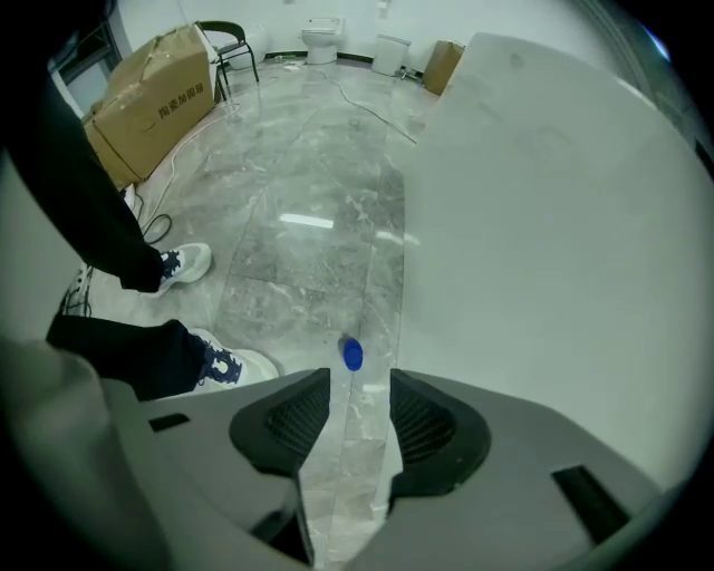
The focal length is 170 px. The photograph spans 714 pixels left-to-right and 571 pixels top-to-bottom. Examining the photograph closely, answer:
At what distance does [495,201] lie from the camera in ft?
0.575

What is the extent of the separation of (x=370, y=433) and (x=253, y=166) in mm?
951

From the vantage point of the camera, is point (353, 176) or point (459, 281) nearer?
point (459, 281)

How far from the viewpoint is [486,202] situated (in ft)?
0.630

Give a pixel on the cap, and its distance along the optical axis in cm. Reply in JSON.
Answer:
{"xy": [353, 355], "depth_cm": 37.6}

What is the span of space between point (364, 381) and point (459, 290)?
327 mm

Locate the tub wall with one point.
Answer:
[558, 222]

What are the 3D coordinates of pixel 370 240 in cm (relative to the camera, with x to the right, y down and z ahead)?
(3.4, -13.3, 48.2)

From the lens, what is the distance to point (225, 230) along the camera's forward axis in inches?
16.77

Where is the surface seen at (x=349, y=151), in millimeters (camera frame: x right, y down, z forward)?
(-38, -534, 563)

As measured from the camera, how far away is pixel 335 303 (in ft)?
1.415

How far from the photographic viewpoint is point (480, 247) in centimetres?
20.3

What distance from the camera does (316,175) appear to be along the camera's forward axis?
0.509m

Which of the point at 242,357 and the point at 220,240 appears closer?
the point at 242,357

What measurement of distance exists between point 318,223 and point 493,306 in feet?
1.510

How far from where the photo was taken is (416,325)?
13.84 inches

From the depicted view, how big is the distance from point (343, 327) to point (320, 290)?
11.2cm

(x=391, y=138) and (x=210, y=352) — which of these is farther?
(x=391, y=138)

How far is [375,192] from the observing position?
1.726 ft
